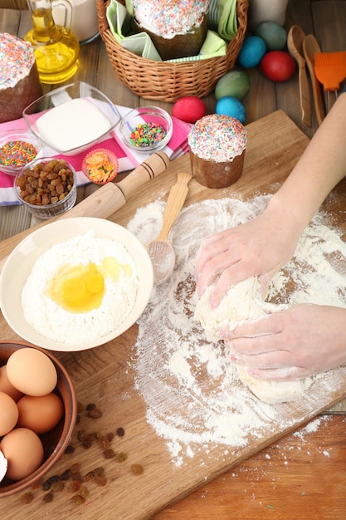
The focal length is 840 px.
Q: Let me check the distance from the wooden spoon @ (x=162, y=240) to the cake with sprinkle topping @ (x=217, y=150). I need it in cm. Leave out the unit.
A: 15
Q: Depth of the bowl of raisins @ (x=46, y=187) from the viewer? I need it in cm. Leave out the unit.
A: 126
Q: So is the small glass bowl @ (x=51, y=207) further from the camera than 170 centimetres, would you say? Answer yes or no.
A: no
Q: How far would I have to move to get from the raw egg in flour @ (x=84, y=284) to the bowl of raisins @ (x=46, y=187) in a straight line? I need it in cm. Leave out the unit.
A: 19
Q: How much is the distance from the surface at (x=260, y=229) to the small glass bowl @ (x=51, y=207)? I need it in cm. Leave out the unit.
A: 32
Q: Distance between the surface at (x=252, y=389) and the surface at (x=163, y=170) please
I need it in cm. Leave out the unit.
A: 37
Q: Can you tell how far the wooden spoon @ (x=162, y=240) is from the camera? I need it in cm. Leave out the unit.
A: 123
